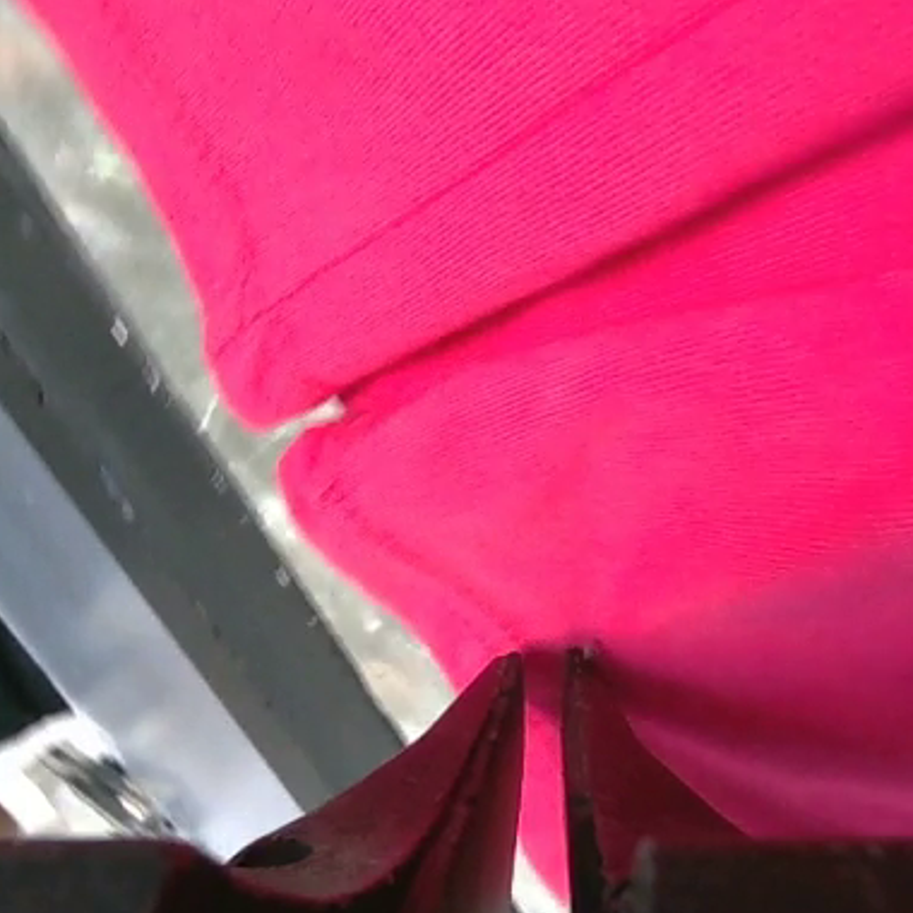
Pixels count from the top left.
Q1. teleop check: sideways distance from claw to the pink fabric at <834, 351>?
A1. Close to 1 in right.

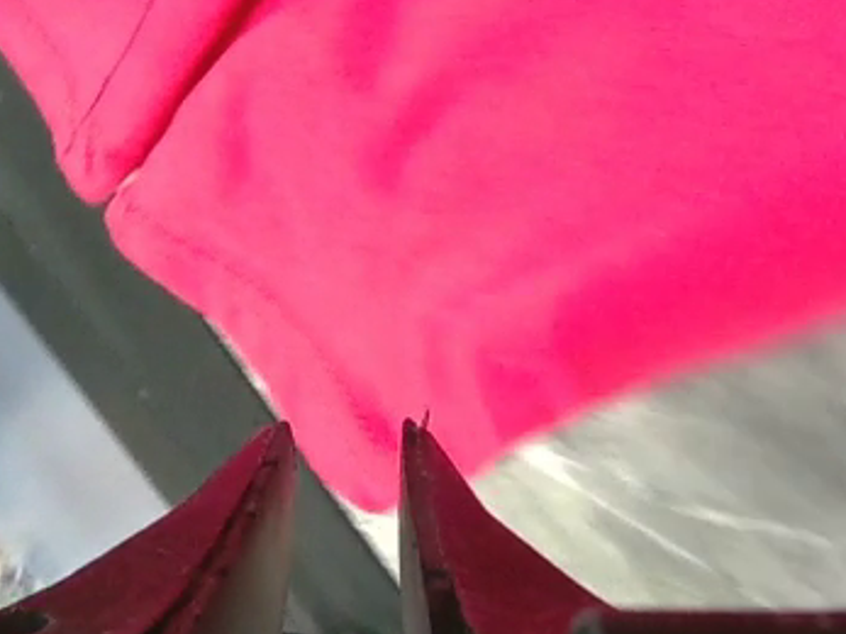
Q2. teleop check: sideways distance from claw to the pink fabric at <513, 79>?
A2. Close to 1 in right.

